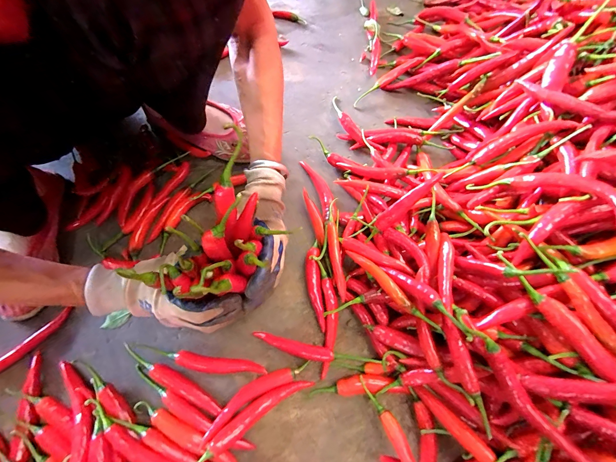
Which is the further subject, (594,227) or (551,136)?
(551,136)

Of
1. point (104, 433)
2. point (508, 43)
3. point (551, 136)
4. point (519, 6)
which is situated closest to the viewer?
point (104, 433)

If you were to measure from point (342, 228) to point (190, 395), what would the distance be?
0.295m

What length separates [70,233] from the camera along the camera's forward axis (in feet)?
1.317

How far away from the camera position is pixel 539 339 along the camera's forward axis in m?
0.295

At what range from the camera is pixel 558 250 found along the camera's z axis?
0.311 meters

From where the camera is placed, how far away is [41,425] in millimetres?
317

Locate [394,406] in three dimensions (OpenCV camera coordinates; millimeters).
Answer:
(108, 220, 344)

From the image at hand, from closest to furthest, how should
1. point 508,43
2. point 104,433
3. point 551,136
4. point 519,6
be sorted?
point 104,433
point 551,136
point 508,43
point 519,6

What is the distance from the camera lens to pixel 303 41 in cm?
59.2

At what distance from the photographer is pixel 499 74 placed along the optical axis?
44.9 centimetres

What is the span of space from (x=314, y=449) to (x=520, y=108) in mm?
528

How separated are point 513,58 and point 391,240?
0.355 m

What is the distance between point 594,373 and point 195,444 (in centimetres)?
41.0

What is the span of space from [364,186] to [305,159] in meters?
0.117

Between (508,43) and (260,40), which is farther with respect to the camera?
(508,43)

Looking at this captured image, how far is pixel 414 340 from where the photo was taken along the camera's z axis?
33.5 cm

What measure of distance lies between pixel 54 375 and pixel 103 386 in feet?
0.228

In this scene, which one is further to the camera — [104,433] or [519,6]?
[519,6]

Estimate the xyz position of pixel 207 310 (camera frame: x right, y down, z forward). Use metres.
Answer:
(-0.100, 0.080, 0.275)

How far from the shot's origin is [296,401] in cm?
34.3

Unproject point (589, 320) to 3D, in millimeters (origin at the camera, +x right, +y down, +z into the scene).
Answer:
(268, 86, 262)

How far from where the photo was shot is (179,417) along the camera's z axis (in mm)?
321
